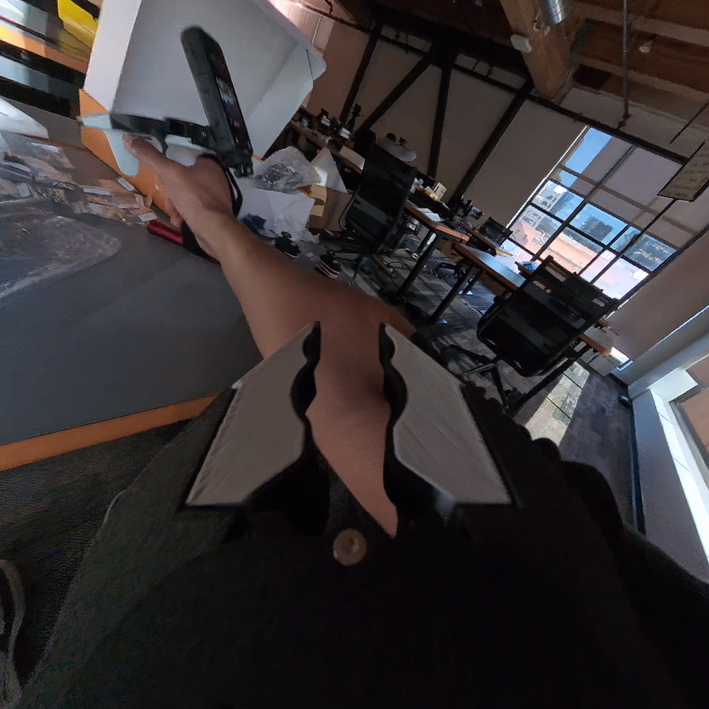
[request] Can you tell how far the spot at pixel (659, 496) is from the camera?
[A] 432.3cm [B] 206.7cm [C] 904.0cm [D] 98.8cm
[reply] [B]
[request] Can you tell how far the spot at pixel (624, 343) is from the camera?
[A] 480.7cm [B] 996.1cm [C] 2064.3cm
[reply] [A]
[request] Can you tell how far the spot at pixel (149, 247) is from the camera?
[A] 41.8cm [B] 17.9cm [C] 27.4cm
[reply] [A]
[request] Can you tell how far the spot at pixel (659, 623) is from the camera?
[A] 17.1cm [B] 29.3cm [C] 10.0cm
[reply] [A]
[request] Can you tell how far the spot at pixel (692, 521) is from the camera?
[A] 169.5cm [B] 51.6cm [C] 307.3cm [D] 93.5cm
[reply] [A]
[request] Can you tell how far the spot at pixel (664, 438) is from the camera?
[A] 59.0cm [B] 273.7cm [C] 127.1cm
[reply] [B]
